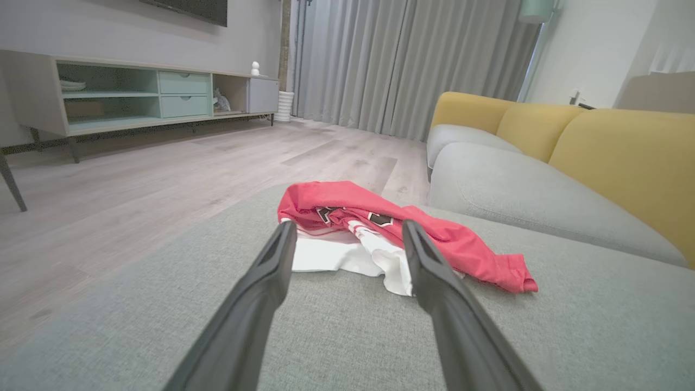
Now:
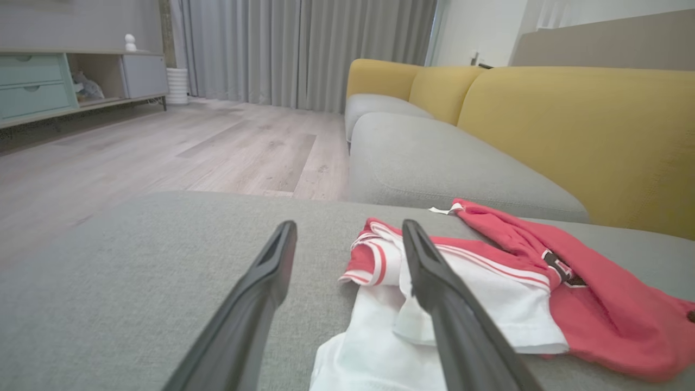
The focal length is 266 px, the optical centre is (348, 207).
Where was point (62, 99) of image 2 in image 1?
[203, 108]
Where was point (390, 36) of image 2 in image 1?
[483, 71]
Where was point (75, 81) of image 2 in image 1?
[213, 95]
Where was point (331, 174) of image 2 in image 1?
[410, 195]
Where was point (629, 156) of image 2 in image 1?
out of view
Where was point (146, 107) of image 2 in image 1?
[257, 121]
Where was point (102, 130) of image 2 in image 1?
[226, 135]
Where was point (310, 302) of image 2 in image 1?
hidden
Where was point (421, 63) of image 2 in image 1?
[513, 98]
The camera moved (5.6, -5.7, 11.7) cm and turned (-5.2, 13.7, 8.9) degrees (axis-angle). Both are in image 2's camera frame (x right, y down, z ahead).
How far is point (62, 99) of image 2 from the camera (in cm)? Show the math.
In image 1: (203, 108)
Lens distortion: too large to triangulate
Depth by eye ≈ 144.6 cm
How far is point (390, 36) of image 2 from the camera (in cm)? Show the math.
In image 1: (483, 71)
Lens distortion: small
Without the rotation = (483, 71) rotated by (5.2, -13.7, -8.9) degrees = (392, 37)
Shift in x = 392 - 390 = 2 px, too small to triangulate
Depth by eye ≈ 310.5 cm
